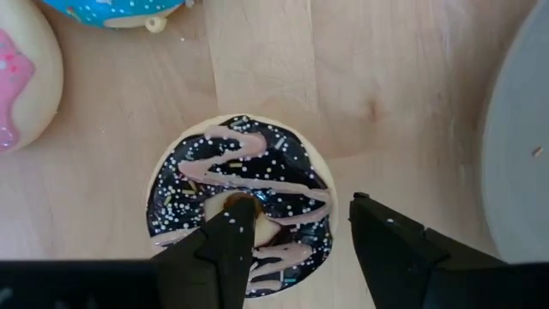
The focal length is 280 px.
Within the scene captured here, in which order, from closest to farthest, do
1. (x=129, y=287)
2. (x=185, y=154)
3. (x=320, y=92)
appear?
(x=129, y=287)
(x=185, y=154)
(x=320, y=92)

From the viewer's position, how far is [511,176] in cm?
12.7

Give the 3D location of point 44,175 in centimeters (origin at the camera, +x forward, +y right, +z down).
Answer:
(13.8, -11.6, 1.0)

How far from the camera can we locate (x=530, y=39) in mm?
113

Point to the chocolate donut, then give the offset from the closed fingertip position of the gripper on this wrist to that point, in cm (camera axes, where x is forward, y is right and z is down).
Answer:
(292,168), offset (0.1, -0.4, -1.3)

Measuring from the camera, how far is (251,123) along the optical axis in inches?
4.30

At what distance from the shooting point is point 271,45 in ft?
0.41

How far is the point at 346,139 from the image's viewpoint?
135mm

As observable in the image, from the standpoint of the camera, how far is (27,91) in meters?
0.11

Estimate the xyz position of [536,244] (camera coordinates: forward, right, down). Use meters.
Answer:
(0.133, 0.126, 0.042)

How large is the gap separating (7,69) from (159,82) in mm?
52

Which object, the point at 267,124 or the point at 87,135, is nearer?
the point at 267,124

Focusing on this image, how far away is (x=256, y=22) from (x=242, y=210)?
85 mm

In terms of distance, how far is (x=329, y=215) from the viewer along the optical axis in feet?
0.38

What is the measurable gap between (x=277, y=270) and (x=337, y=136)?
0.07 m

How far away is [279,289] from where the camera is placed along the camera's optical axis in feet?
0.40

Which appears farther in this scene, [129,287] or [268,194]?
[268,194]

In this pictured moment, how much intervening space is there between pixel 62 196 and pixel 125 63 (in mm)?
76
